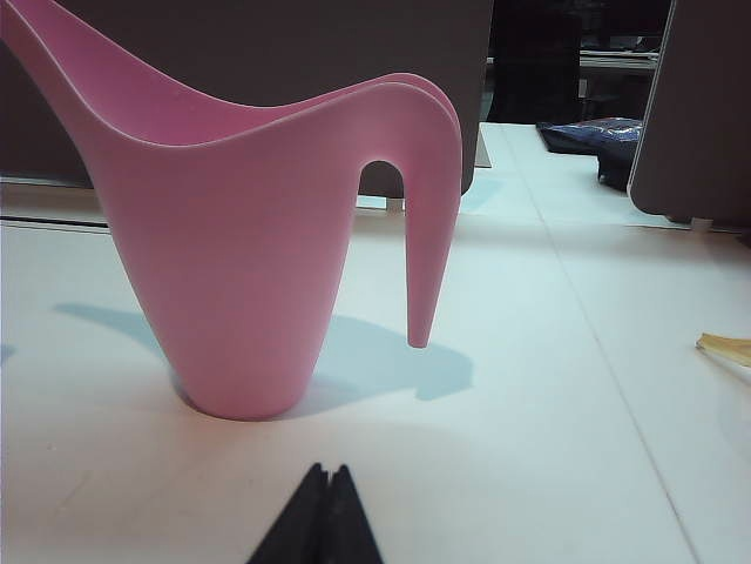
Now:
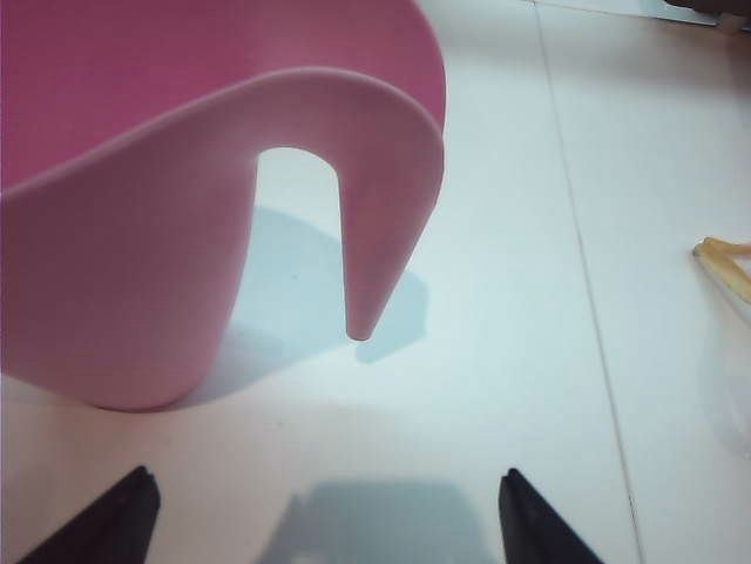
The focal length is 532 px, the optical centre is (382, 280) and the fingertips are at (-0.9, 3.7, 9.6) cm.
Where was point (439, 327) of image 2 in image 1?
[483, 383]
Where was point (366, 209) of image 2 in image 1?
[421, 193]
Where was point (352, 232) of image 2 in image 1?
[412, 216]
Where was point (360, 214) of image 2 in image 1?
[417, 197]
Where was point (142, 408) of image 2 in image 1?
[246, 416]
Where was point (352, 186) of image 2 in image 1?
[412, 177]
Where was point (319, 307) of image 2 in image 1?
[385, 367]
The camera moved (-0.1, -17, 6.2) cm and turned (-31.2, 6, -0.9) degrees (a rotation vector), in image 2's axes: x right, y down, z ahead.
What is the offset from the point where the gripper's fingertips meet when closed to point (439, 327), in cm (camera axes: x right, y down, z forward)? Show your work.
Same point in image 1: (483, 383)
Lens distortion: small
With the camera's turn undone = (483, 383) rotated by (31.2, -6, 0.9) degrees = (429, 85)
Parallax in y = 85 − 327 = -242 px
Pixels from centre = 85 − 280 = -195 px
Depth = (focal length × move down − pixels from centre × move ahead) / parallax = (532 × (-17) − (-195) × 6.2) / (-242) = (-9044 − (-1209)) / (-242) = -7835 / (-242) = 32.4 cm
Right of the camera = (x − centre x) × depth / focal length = (439 − 382) × 32.4 / 532 = 3.5 cm
Down from the camera = (y − centre y) × depth / focal length = (327 − 280) × 32.4 / 532 = 2.9 cm
Offset = (right, down, depth) − fingertips = (3.5, 2.9, 32.4) − (-0.9, 3.7, 9.6) = (4.4, -0.8, 22.8) cm
Between the fingers? no
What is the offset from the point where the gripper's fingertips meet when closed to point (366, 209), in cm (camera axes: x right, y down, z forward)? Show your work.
Same point in image 1: (421, 193)
Lens distortion: small
With the camera's turn undone = (421, 193) rotated by (31.2, -6, 0.9) degrees = (371, -173)
Parallax in y = -173 − 209 = -382 px
Pixels from centre = -173 − 280 = -453 px
Depth = (focal length × move down − pixels from centre × move ahead) / parallax = (532 × (-17) − (-453) × 6.2) / (-382) = (-9044 − (-2808.6)) / (-382) = -6235.4 / (-382) = 16.3 cm
Right of the camera = (x − centre x) × depth / focal length = (366 − 382) × 16.3 / 532 = -0.5 cm
Down from the camera = (y − centre y) × depth / focal length = (209 − 280) × 16.3 / 532 = -2.2 cm
Offset = (right, down, depth) − fingertips = (-0.5, -2.2, 16.3) − (-0.9, 3.7, 9.6) = (0.4, -5.9, 6.7) cm
Between the fingers? no
